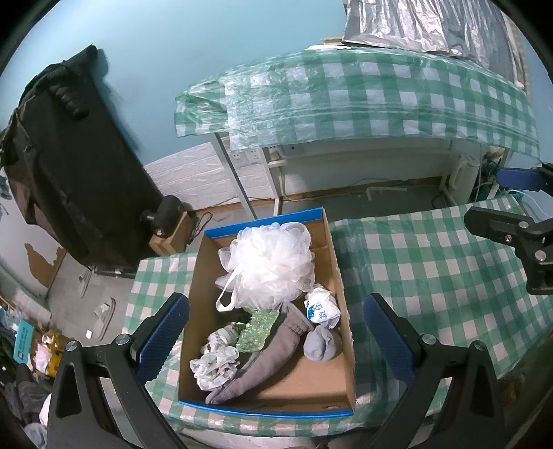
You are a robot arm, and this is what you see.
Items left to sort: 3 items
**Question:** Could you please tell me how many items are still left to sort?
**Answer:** 3 items

**Question:** Depth of the balled grey sock at (321,343) from the viewer? Give it in inches.
**Answer:** 10.4 in

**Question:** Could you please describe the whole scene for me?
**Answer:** An open box holding several soft, crumpled items sits on a cloth-covered table, with dark gripper parts showing at the edges of the view. Behind it are a raised, covered surface, a pale blue wall and a large dark cloth hanging on the left. Some clutter is visible on the floor at the far left.

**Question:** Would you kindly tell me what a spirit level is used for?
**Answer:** A spirit level is used to check whether a surface is perfectly horizontal or vertical.

**Question:** distance camera the crumpled white bag at (216,362)
Give it in inches.
**Answer:** 9.3 in

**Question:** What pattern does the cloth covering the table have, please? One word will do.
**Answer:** Gingham

